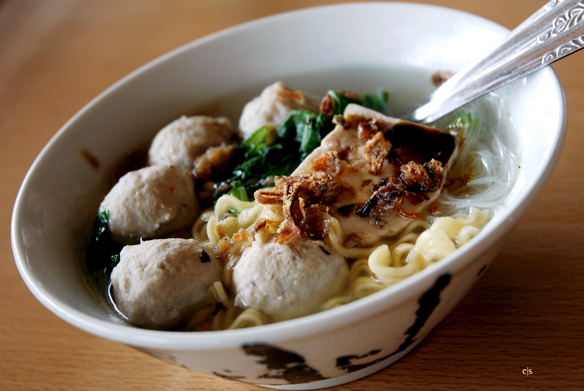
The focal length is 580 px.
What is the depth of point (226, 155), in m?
0.226
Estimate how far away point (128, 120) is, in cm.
24.4
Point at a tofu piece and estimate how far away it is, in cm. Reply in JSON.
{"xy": [380, 171], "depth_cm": 19.3}
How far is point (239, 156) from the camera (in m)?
0.231
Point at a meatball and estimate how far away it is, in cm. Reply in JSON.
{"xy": [288, 277], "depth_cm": 16.1}
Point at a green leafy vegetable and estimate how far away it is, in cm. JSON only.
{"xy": [287, 144], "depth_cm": 22.6}
